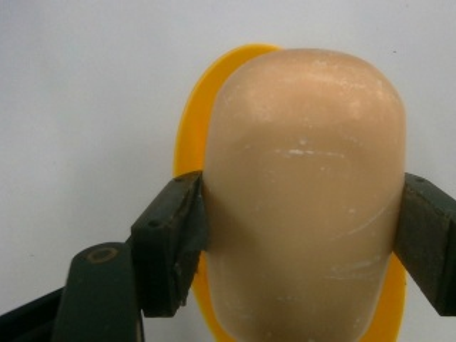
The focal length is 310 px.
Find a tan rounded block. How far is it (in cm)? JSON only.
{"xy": [304, 168], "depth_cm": 7.9}
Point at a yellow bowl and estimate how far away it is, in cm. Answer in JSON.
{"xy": [188, 153], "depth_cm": 16.4}
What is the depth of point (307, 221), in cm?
8.1
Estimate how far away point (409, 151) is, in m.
0.17
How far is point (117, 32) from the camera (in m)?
0.17
